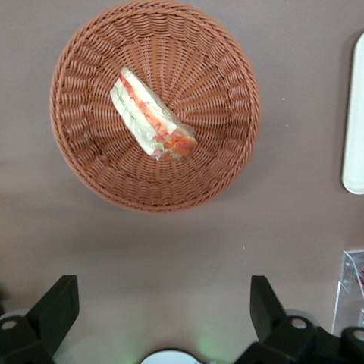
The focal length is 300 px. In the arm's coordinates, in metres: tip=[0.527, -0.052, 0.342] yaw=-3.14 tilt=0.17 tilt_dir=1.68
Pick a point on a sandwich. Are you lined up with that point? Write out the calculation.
Sandwich: at (152, 114)
Where the gripper would land: (175, 149)
Gap right in the picture ~ -0.025 m
Gap up in the picture ~ 0.068 m
Picture right, in the arm's axes = (cos(yaw), sin(yaw)) = (cos(-3.14), sin(-3.14)) = (-1.000, -0.002)
Picture up, in the arm's axes = (-sin(yaw), cos(yaw)) = (0.002, -1.000)
Move = gap right * picture right + gap up * picture up = -0.025 * (-1.000, -0.002) + 0.068 * (0.002, -1.000) = (0.025, -0.068) m
Target = tip + move = (0.527, -0.052) + (0.025, -0.068) = (0.552, -0.120) m
Length of the move = sqrt(0.025**2 + (-0.068)**2) = 0.072 m
Lined up (within 0.02 m)? 0.072 >= 0.02, so no
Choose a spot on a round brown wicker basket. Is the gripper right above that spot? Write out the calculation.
Round brown wicker basket: at (84, 162)
Where the gripper would land: (175, 149)
Gap right in the picture ~ -0.137 m
Gap up in the picture ~ -0.008 m
Picture right, in the arm's axes = (cos(yaw), sin(yaw)) = (cos(-3.14), sin(-3.14)) = (-1.000, -0.002)
Picture up, in the arm's axes = (-sin(yaw), cos(yaw)) = (0.002, -1.000)
Move = gap right * picture right + gap up * picture up = -0.137 * (-1.000, -0.002) + (-0.008) * (0.002, -1.000) = (0.137, 0.008) m
Target = tip + move = (0.527, -0.052) + (0.137, 0.008) = (0.664, -0.044) m
Length of the move = sqrt(0.137**2 + 0.008**2) = 0.137 m
Lined up (within 0.02 m)? 0.137 >= 0.02, so no
